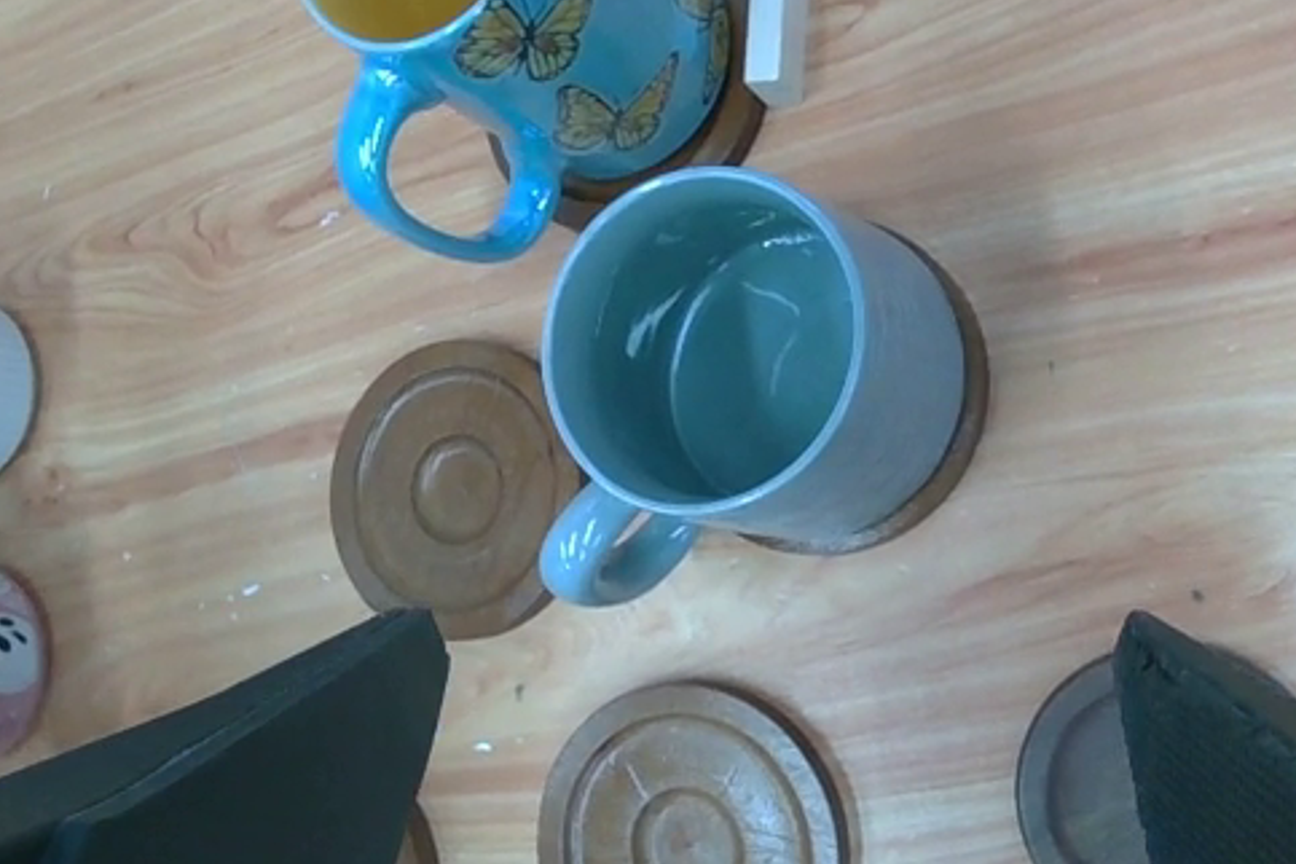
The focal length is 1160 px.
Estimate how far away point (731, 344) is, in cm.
37.6
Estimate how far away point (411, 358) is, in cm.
42.8
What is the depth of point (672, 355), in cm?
37.1
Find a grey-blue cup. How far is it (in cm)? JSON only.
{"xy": [752, 347], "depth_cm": 37.6}
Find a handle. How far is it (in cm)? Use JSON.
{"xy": [605, 570], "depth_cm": 33.2}
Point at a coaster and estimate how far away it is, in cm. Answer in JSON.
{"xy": [690, 822], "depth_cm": 38.2}
